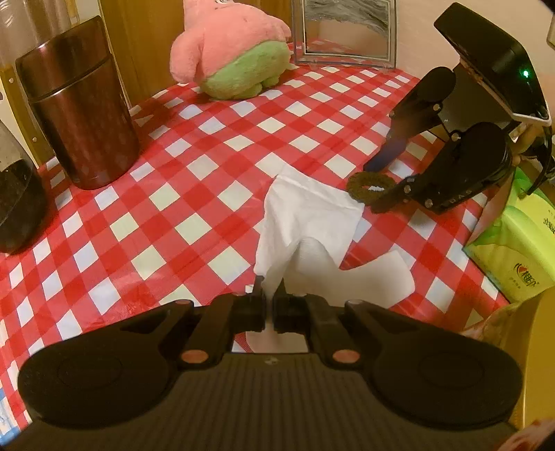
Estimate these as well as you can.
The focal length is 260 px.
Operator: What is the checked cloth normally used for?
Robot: It is normally used to cover and protect a table.
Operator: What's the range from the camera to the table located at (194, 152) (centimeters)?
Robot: 29.1
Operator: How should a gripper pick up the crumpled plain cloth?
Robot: Pinch a raised fold and lift gently.
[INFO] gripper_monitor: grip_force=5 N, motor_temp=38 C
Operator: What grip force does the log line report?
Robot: The log line reports a grip force of 5 N.
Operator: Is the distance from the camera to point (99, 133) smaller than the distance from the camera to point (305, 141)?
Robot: yes
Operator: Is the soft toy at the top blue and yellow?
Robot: No, it's pink and green.
